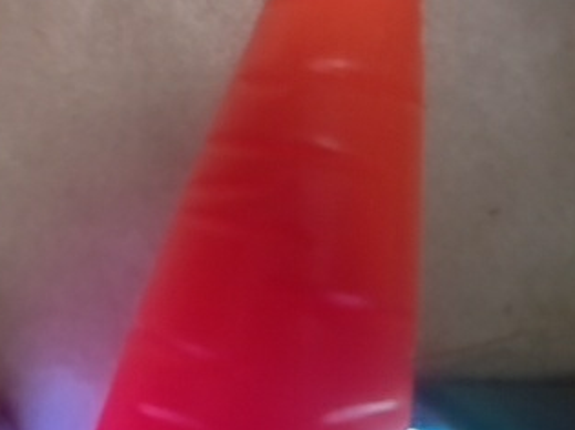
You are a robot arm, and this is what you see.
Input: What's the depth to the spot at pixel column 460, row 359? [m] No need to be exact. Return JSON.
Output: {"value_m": 0.09}
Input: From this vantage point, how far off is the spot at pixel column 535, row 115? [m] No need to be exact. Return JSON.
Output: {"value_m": 0.08}
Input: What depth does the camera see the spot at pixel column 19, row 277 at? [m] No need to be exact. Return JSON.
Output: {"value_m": 0.08}
